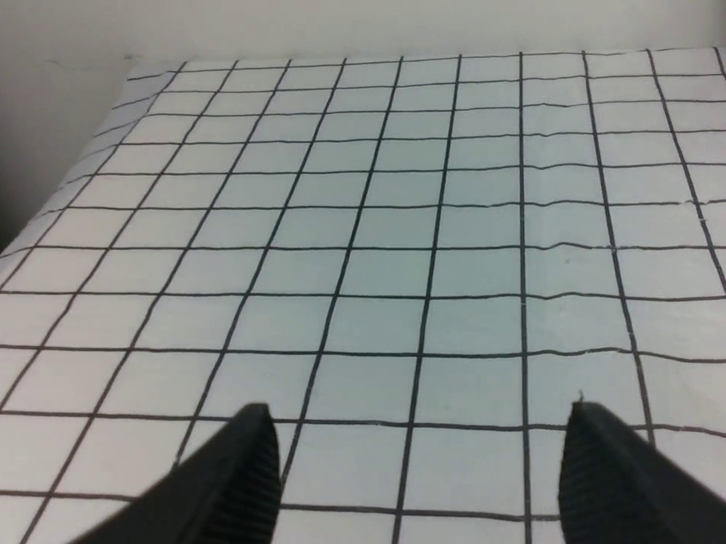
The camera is 23.3 cm above the table.
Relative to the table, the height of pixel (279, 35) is 1.8 cm.
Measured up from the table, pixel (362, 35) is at 1.8 cm.
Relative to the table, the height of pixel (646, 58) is 0.0 cm.
